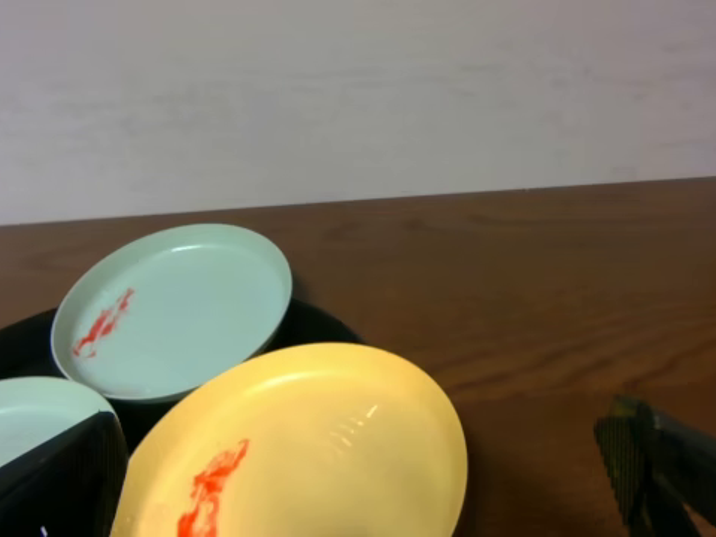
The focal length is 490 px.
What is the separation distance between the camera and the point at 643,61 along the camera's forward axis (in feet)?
1.780

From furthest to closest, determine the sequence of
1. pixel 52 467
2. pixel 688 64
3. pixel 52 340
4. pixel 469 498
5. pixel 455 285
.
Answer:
pixel 688 64 → pixel 455 285 → pixel 52 340 → pixel 469 498 → pixel 52 467

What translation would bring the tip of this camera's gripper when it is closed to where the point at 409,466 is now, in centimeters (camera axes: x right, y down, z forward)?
(2.9, 7.1, 16.4)

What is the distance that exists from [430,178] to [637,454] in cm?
53.6

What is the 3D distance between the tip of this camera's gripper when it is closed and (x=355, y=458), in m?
0.189

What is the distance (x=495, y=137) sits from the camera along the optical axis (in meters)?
0.577

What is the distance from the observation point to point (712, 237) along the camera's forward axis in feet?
1.578

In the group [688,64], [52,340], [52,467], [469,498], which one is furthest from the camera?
[688,64]

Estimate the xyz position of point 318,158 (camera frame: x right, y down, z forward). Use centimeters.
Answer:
(-4.7, -13.1, 57.7)

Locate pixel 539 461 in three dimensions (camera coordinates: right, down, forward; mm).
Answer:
(104, 111, 279)

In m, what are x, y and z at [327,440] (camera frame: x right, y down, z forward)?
(-0.018, 0.100, 0.280)

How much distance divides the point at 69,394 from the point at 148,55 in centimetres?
37.1

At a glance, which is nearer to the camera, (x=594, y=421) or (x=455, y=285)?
(x=594, y=421)

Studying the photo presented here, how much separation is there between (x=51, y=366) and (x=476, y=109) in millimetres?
491

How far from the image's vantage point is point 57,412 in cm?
30.9

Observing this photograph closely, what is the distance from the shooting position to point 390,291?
16.98 inches

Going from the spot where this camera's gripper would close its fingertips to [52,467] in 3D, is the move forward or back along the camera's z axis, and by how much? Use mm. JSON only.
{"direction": "back", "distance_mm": 21}

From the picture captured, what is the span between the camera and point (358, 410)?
292 mm

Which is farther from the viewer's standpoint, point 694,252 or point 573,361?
point 694,252

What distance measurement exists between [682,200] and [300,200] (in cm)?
44.6

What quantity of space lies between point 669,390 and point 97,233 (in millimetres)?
580

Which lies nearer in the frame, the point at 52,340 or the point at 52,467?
the point at 52,467

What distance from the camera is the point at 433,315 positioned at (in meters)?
0.399

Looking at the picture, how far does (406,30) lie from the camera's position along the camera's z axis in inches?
20.19

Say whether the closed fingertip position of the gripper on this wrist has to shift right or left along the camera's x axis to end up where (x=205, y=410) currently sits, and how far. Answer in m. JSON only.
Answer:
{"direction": "left", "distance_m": 0.091}

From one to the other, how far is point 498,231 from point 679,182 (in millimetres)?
269

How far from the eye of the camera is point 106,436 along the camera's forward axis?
8.9 centimetres
